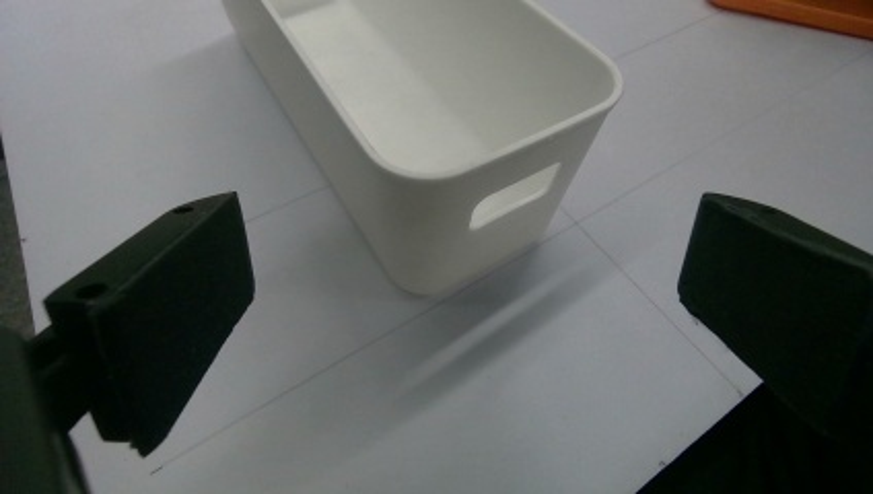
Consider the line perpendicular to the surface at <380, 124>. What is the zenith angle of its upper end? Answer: About 1 degree.
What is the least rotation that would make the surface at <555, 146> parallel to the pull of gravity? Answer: About 5 degrees.
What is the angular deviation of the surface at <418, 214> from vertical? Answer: About 5 degrees.
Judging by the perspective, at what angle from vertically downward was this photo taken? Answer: About 32 degrees.
